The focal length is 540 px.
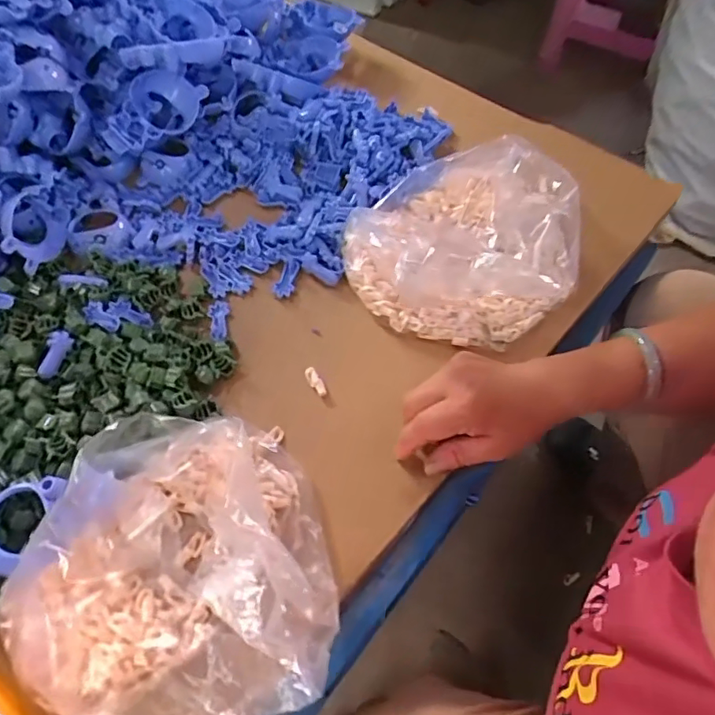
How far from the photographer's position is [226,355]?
0.446m

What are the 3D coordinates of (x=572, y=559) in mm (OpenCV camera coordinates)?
(308, 290, 771)

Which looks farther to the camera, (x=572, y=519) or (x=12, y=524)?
(x=572, y=519)

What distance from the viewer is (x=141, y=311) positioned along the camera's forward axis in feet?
1.538

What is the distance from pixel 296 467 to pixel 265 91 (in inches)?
15.38

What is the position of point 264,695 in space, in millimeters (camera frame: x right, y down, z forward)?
(-55, 203, 322)

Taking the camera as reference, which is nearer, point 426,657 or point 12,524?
point 12,524

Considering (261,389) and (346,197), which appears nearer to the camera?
(261,389)

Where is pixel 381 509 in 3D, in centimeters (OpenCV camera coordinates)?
(1.8, 11.3, 39.7)

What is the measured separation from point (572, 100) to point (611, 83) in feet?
0.263

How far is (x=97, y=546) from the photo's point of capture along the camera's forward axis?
363 millimetres

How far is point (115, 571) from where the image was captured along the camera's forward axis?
364 mm

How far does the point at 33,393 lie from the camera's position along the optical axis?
0.418m

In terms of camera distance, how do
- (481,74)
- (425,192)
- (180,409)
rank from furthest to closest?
(481,74) → (425,192) → (180,409)

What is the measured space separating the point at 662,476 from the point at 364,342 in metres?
0.326

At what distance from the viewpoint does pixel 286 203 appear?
0.530 meters

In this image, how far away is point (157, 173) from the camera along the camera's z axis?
55.2cm

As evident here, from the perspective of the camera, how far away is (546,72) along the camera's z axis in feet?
3.513

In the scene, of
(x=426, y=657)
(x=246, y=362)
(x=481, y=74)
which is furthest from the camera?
(x=481, y=74)

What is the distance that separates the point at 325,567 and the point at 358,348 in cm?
17.9

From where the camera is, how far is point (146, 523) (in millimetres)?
370

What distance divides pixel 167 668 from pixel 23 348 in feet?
0.880

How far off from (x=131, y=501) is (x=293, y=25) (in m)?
0.544
